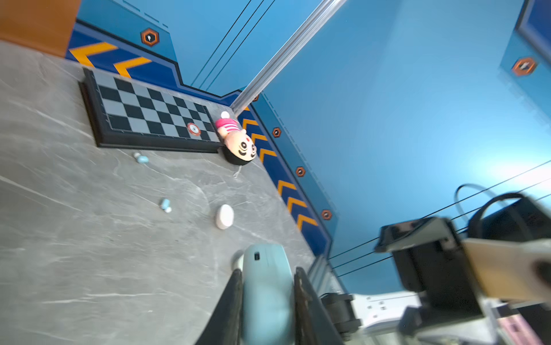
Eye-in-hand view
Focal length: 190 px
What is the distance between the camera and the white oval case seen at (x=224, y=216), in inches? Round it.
19 inches
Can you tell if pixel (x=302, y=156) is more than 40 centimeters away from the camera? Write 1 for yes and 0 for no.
1
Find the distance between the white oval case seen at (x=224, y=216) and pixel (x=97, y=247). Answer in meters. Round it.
0.24 meters
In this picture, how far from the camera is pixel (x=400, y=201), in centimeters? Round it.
67 centimeters
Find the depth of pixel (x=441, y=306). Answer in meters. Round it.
0.20 meters
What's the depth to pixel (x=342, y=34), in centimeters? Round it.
72 centimeters
